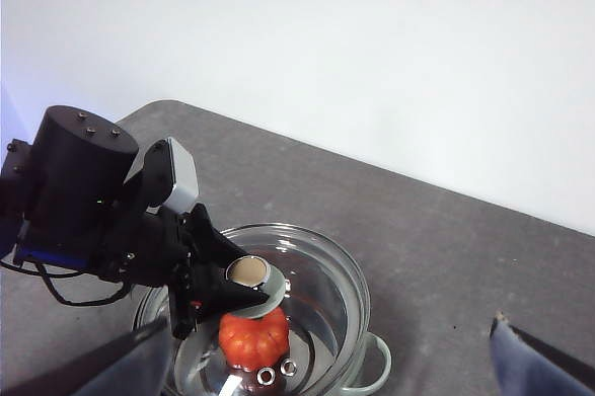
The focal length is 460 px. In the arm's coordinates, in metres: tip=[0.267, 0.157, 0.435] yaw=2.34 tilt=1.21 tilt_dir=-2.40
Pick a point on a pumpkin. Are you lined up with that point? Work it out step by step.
Pumpkin: at (254, 339)
Where the gripper would land, going straight down: below the picture
Error right in the picture ≈ -0.061 m
Error up in the picture ≈ 0.210 m
Picture right, in the arm's axes = (cos(yaw), sin(yaw)) = (cos(2.34), sin(2.34)) = (-0.696, 0.718)
Picture up, in the arm's axes = (-sin(yaw), cos(yaw)) = (-0.718, -0.696)
Move = error right × picture right + error up × picture up = -0.061 × (-0.696, 0.718) + 0.210 × (-0.718, -0.696) = (-0.108, -0.190) m
Goal = tip + move = (0.267, 0.157) + (-0.108, -0.190) = (0.159, -0.033) m
Length of the move = √((-0.108)² + (-0.190)²) = 0.219 m
Lined up (within 0.02 m)? 0.219 ≥ 0.02, so no
